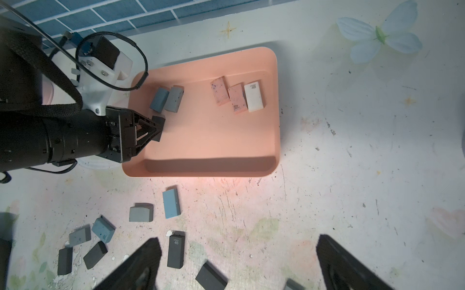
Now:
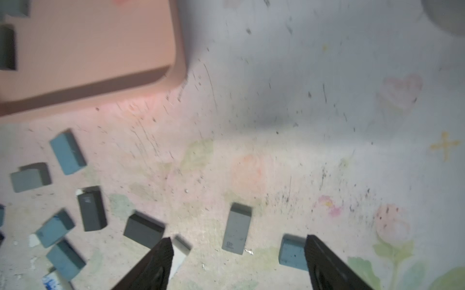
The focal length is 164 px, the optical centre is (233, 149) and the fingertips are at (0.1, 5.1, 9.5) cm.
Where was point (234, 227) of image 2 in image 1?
out of view
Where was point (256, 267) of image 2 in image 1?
out of view
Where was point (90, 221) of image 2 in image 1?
[173, 259]
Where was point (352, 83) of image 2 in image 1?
[402, 205]
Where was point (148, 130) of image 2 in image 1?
[231, 200]
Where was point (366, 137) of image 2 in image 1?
[416, 254]
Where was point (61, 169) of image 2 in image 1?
[163, 213]
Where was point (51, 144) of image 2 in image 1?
[163, 194]
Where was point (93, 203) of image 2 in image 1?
[179, 245]
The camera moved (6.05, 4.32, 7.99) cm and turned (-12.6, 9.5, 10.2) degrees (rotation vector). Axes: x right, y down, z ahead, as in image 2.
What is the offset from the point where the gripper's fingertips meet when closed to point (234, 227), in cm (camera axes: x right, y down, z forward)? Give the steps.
Same point in image 1: out of view, so can't triangulate
Depth by eye ≈ 18.5 cm
Right of the camera ≈ 0.1 cm
Down from the camera ≈ 8.2 cm
Offset = (right, down, depth) - fingertips = (0.1, 8.2, 18.5) - (0.1, 5.1, 9.5) = (0.0, 3.1, 9.0) cm
Would the fingertips close on that exact spot? no
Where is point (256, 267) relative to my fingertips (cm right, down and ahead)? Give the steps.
Same point in image 1: out of view, so can't triangulate
Depth by eye ≈ 19.4 cm
Right of the camera ≈ 2.7 cm
Down from the camera ≈ 13.1 cm
Offset = (right, down, depth) - fingertips = (2.7, 13.1, 19.4) - (0.1, 5.1, 9.5) = (2.6, 8.0, 9.9) cm
Would the fingertips close on that exact spot? no
